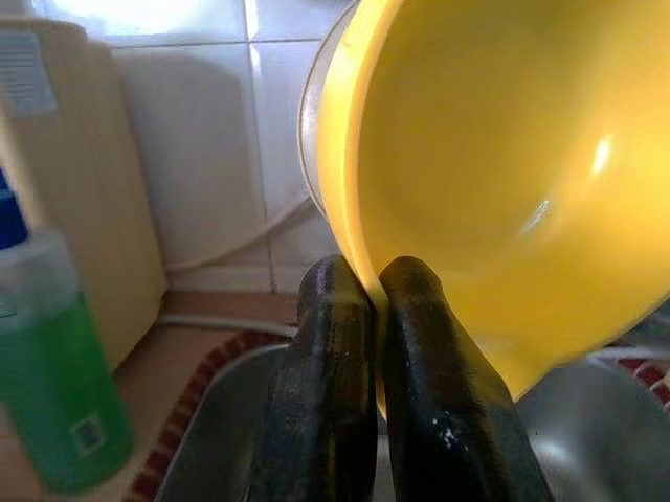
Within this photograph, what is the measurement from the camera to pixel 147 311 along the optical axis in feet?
1.349

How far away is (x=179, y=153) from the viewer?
43.6cm

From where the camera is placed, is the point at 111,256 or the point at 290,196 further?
the point at 290,196

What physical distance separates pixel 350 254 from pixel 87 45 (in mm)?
358

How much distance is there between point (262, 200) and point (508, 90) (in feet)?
1.146

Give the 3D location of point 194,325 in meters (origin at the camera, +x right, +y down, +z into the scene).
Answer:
(-0.150, 0.081, 0.443)

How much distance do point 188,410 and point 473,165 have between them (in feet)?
1.032

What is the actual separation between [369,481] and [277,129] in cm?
39.7

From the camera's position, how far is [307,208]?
456 millimetres

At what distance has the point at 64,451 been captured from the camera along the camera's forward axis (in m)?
0.263

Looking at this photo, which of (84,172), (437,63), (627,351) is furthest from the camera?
(627,351)

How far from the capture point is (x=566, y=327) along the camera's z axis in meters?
0.129

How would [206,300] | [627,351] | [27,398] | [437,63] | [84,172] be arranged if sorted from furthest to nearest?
[206,300] > [627,351] > [84,172] > [27,398] > [437,63]

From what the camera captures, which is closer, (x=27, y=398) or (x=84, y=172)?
(x=27, y=398)

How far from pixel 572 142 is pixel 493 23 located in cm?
4.9

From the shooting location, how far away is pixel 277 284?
0.496m

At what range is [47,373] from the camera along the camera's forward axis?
24.1 centimetres

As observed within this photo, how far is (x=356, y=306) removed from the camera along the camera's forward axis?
76 millimetres

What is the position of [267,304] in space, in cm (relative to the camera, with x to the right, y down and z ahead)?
(-7.9, 6.3, 47.7)

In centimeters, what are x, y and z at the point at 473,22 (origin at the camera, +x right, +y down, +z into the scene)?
(3.7, -6.2, 11.5)

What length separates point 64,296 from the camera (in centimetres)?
24.2

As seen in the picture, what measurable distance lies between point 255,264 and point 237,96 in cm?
18.2

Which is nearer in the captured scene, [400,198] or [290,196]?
[400,198]
